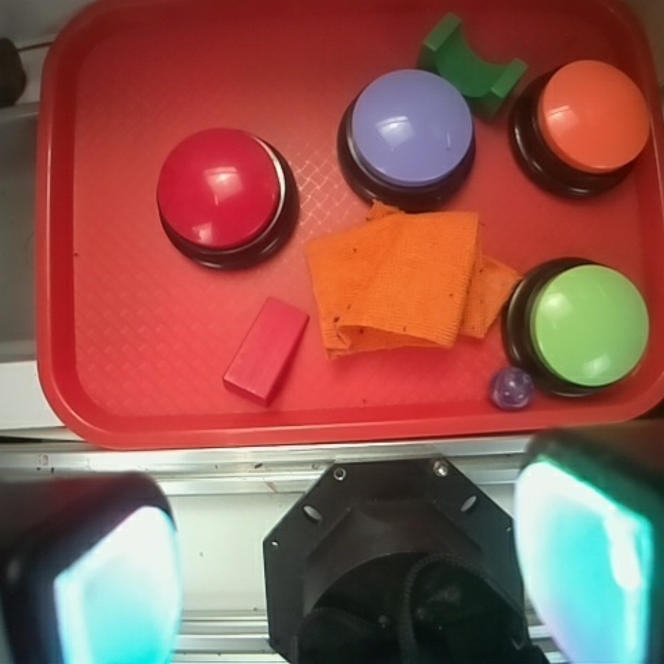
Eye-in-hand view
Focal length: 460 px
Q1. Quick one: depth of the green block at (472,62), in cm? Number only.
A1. 28.6

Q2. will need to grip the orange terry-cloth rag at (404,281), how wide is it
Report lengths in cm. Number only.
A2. 7.8

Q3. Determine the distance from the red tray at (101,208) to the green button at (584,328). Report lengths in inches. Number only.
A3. 12.7

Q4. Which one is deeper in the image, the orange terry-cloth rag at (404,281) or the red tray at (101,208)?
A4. red tray

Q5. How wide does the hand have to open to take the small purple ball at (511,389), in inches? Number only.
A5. 1.1

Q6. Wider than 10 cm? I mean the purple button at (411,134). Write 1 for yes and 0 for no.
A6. 0

